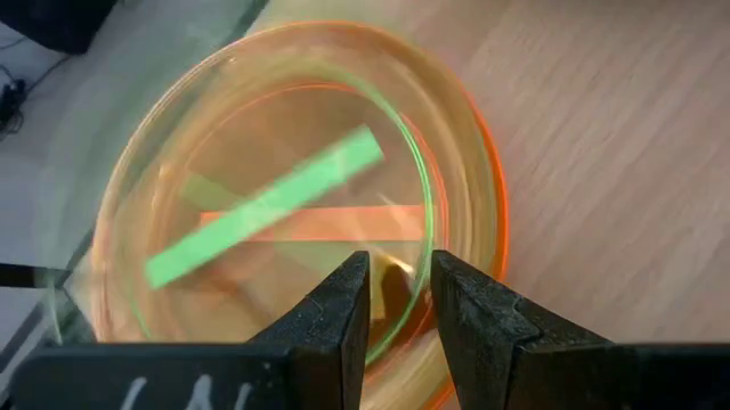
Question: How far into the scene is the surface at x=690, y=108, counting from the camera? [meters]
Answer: 0.100 meters

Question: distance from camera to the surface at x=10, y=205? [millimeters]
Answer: 1619 millimeters

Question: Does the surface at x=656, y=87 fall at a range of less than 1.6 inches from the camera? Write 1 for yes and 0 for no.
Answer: 0

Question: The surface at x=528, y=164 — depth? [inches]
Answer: 4.3 inches

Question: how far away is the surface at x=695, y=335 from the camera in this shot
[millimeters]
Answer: 90 millimeters

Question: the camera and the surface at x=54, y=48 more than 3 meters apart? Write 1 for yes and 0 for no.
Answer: 0

